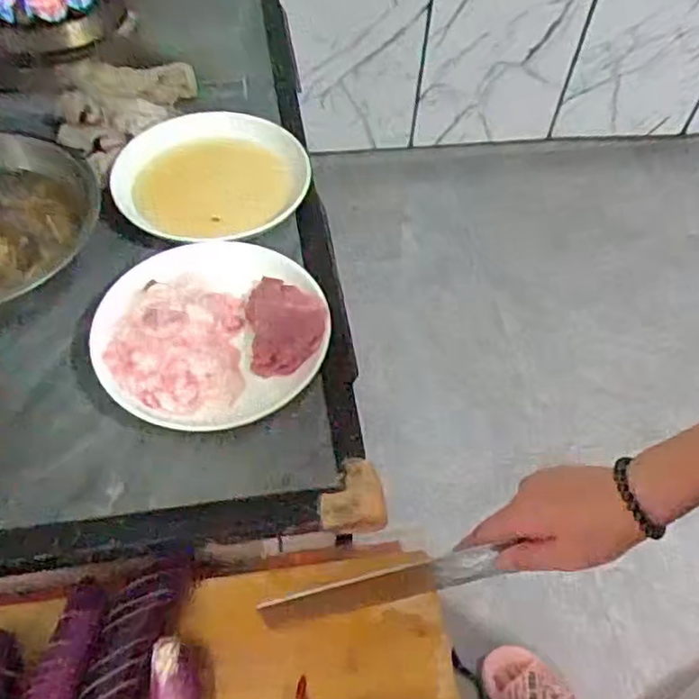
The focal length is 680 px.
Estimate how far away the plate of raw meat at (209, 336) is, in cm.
57.9
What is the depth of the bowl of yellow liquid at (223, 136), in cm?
67.5
